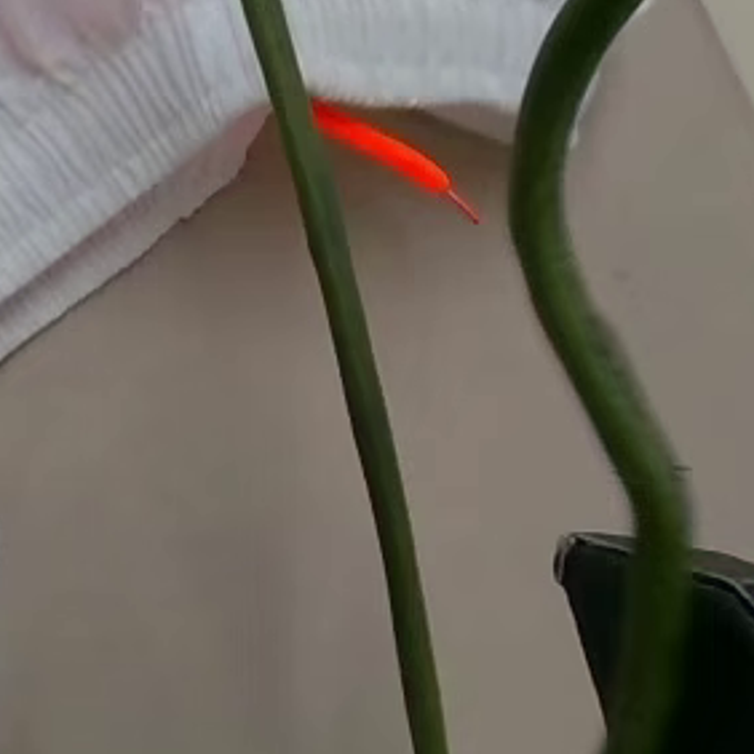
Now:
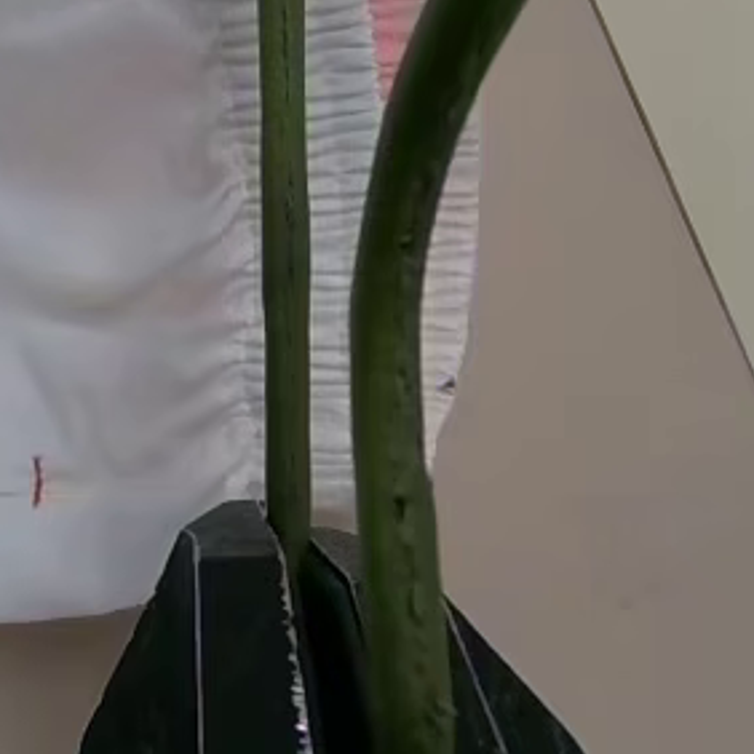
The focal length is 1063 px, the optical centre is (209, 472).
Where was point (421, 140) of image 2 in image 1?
on the gripper
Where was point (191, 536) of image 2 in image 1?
on the gripper
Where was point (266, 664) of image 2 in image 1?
on the gripper
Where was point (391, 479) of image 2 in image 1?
on the gripper
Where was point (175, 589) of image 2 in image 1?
on the gripper
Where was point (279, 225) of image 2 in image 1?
moved
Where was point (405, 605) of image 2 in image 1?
on the gripper
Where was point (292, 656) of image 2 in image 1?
on the gripper
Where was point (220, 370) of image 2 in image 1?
out of view
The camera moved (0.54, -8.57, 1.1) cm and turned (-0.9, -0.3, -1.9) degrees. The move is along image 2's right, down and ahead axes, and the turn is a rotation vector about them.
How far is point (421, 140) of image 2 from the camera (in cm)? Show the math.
Same point in image 1: it moves with the camera, so can't triangulate
Depth by eye ≈ 5.8 cm
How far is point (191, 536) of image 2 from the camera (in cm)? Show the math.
Same point in image 1: it moves with the camera, so can't triangulate
Depth by eye ≈ 7.9 cm
